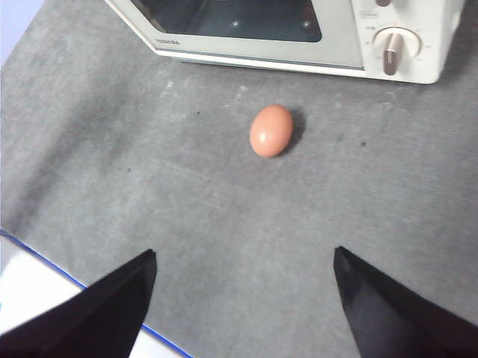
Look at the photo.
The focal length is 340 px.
Input: Does the egg located at (271,128) stretch wider than 3 inches? Answer yes or no.
Output: No
Input: What depth does the camera see the egg located at (271,128) at? [inches] A rough figure will do. Digits only.
Output: 14
